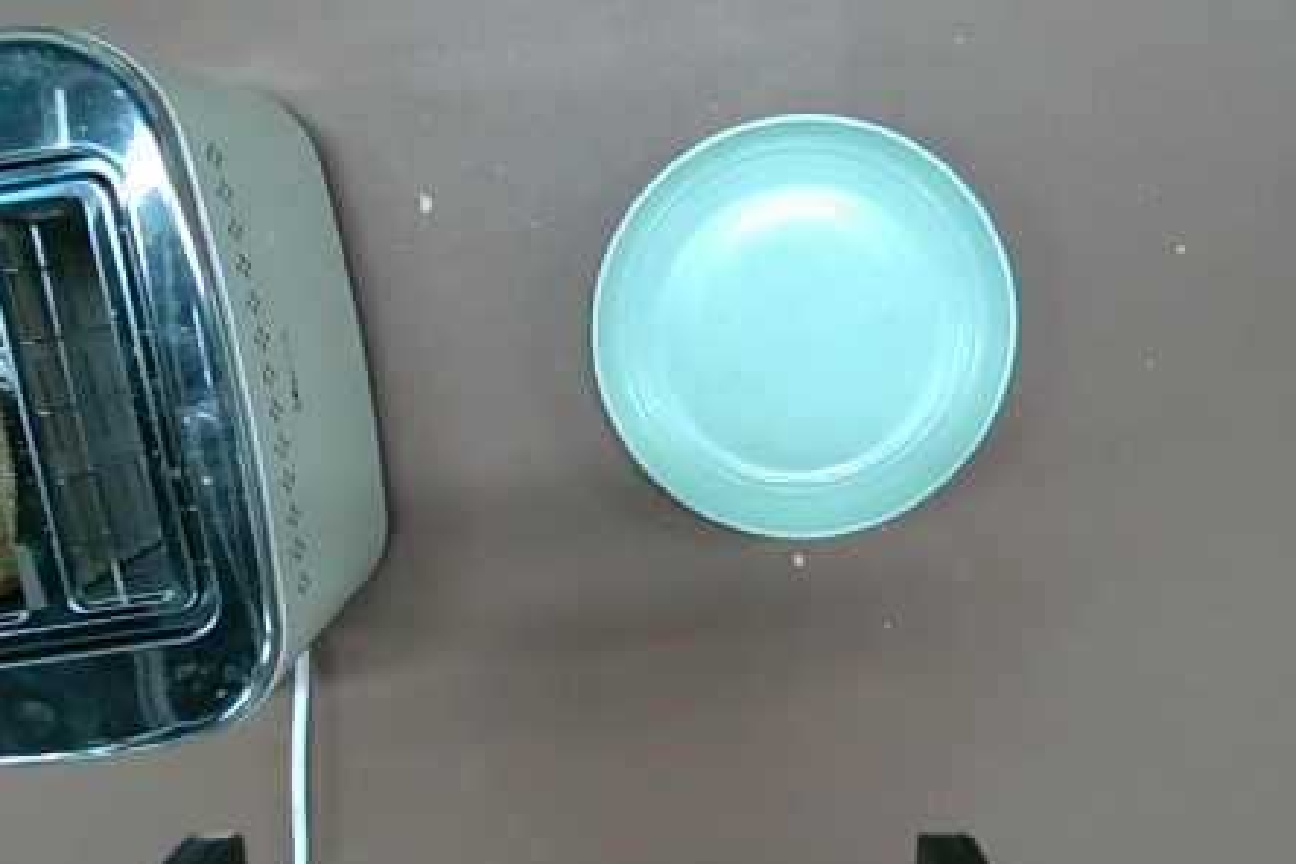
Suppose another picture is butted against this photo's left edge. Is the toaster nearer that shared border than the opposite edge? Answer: yes
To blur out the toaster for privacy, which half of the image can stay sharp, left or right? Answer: right
